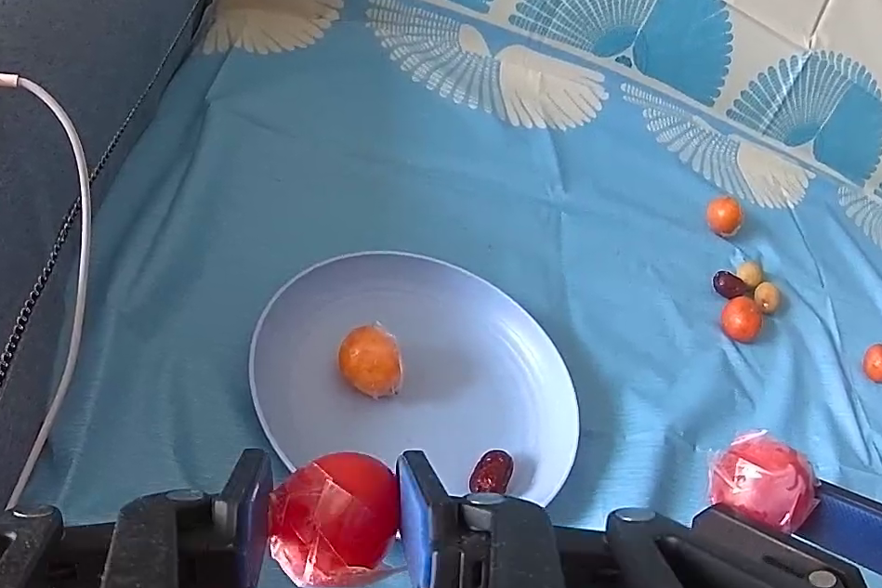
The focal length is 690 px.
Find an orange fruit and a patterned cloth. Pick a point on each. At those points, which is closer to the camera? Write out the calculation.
Orange fruit: pixel (370, 359), depth ≈ 38.3 cm
Patterned cloth: pixel (405, 163), depth ≈ 55.7 cm
Comparison: 38.3 < 55.7
Closer: orange fruit
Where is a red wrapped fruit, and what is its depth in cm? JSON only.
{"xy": [335, 516], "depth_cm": 13.4}
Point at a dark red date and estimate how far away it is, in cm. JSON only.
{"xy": [491, 471], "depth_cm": 36.5}
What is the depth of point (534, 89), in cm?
67.0
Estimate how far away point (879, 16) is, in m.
0.610
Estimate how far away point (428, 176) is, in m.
0.552
